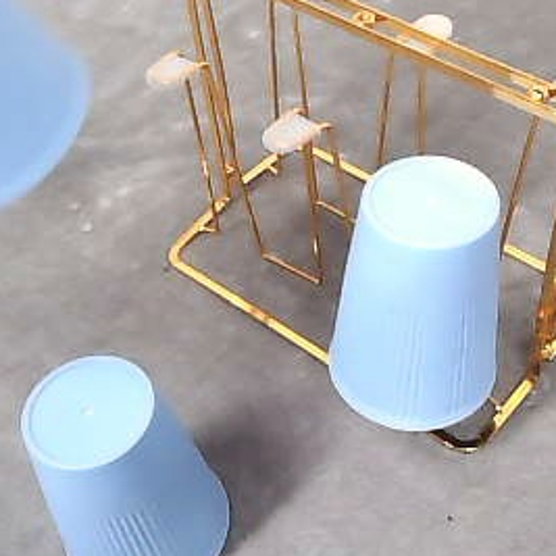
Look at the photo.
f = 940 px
<question>Width across the cup @ [415, 325], please.
Options: 26.4 cm | 13.1 cm | 6.5 cm</question>
<answer>6.5 cm</answer>
